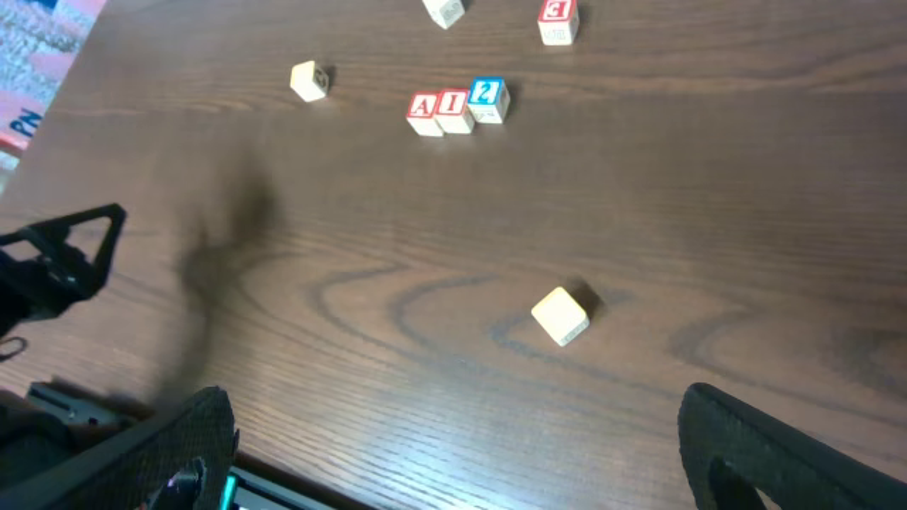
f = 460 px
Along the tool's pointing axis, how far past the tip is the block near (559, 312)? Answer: 21.7 cm forward.
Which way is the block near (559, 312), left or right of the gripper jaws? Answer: Hmm, right.
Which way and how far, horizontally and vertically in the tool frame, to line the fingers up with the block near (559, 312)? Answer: Go 7.9 cm right and 10.8 cm down.
